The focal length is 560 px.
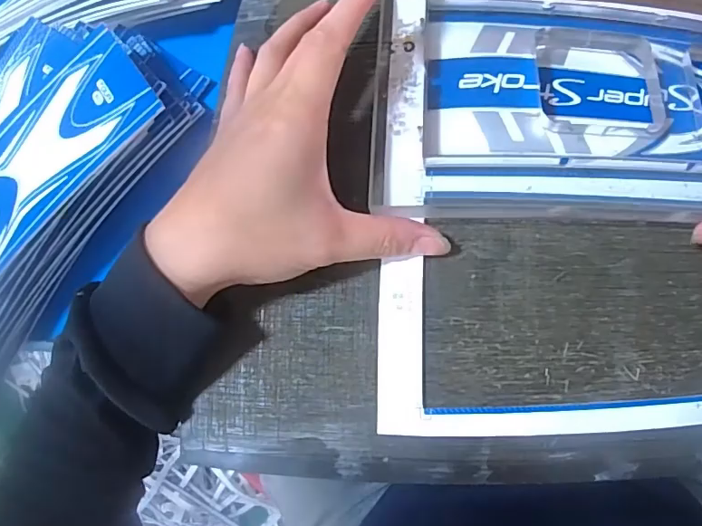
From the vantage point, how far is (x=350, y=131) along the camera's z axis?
0.292 metres

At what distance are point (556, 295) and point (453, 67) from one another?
131 millimetres

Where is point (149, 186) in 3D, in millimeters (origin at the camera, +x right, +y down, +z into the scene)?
(-123, -47, 320)

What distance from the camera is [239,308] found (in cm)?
27.4

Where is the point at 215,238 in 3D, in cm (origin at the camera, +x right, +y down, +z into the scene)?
(-5.9, -1.1, 23.5)

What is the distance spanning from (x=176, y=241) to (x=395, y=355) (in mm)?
113

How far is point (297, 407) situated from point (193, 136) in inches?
6.81

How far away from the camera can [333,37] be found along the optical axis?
23.8 centimetres

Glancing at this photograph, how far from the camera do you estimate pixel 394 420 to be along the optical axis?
0.248 metres

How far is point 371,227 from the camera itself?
0.833ft

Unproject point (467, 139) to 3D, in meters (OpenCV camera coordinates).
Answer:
(0.056, -0.062, 0.267)

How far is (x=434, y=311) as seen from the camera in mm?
262

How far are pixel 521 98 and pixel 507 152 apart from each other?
0.033 meters

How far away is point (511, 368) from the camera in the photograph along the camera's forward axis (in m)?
0.249

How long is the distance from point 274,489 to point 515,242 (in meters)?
0.472

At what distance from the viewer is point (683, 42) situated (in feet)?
0.835

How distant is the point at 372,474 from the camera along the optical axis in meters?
0.247

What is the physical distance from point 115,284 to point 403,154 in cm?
15.3
